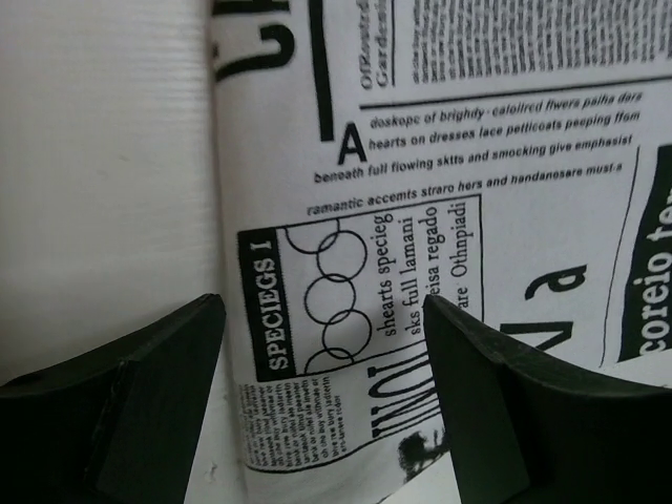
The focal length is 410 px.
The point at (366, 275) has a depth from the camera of 15.5 centimetres.
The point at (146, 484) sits 9.0 centimetres from the camera.
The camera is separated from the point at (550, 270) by 17.7 centimetres.
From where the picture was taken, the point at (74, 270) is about 14.8 centimetres away.
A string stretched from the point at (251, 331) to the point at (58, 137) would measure 9.5 centimetres.
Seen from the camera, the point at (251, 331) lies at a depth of 15.2 centimetres.
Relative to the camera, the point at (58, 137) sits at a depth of 13.9 centimetres.
